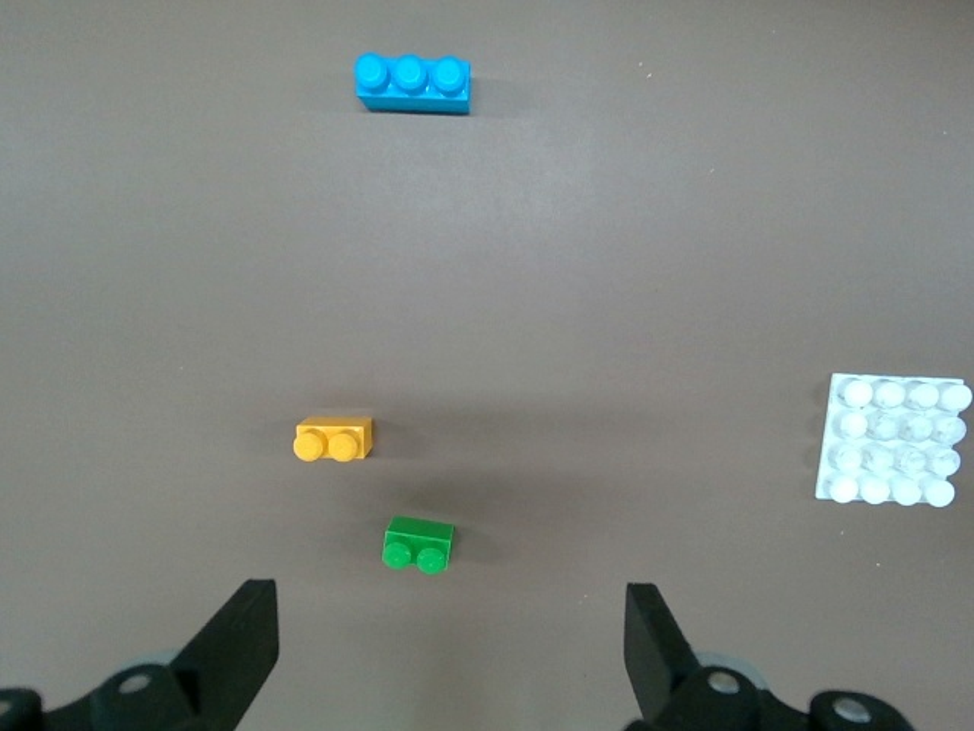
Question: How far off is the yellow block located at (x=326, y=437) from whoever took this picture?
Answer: roughly 529 mm

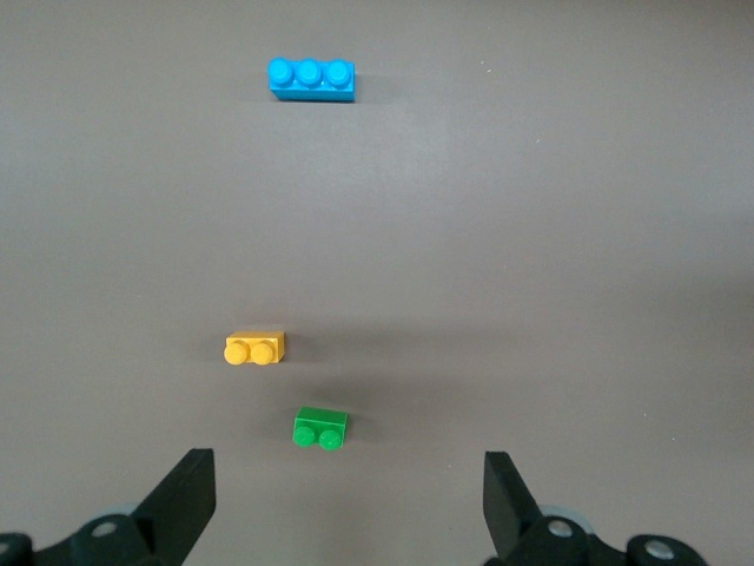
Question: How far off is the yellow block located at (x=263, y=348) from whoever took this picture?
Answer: roughly 529 mm

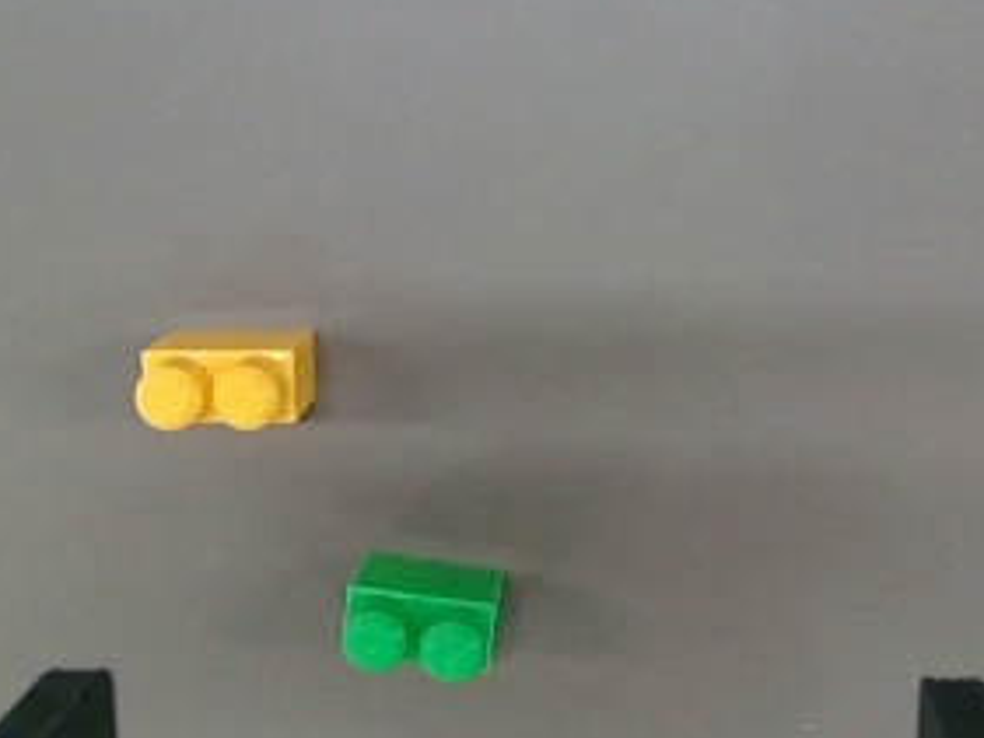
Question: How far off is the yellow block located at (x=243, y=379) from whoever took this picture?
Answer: roughly 530 mm

